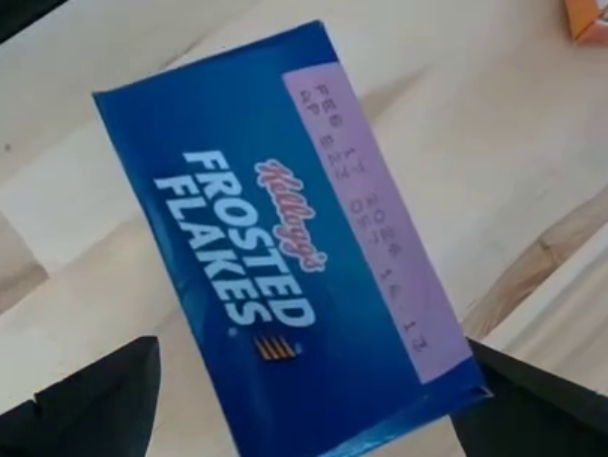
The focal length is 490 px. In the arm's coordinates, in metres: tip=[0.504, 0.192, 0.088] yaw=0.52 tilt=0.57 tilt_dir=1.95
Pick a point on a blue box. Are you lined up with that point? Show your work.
Blue box: pixel (337, 355)
Going straight down, the gripper lands at: (306, 353)
Error right in the image ≈ -0.002 m
Error up in the image ≈ -0.002 m
Image right, in the arm's axes = (cos(yaw), sin(yaw)) = (cos(0.52), sin(0.52)) = (0.868, 0.497)
Image up, in the arm's axes = (-sin(yaw), cos(yaw)) = (-0.497, 0.868)
Move = error right × image right + error up × image up = -0.002 × (0.868, 0.497) + (-0.002) × (-0.497, 0.868) = (-0.001, -0.003) m
Target = tip + move = (0.504, 0.192) + (-0.001, -0.003) = (0.503, 0.189) m
Distance to move = √((-0.001)² + (-0.003)²) = 0.003 m
Lined up (within 0.02 m)? 0.003 < 0.02, so yes
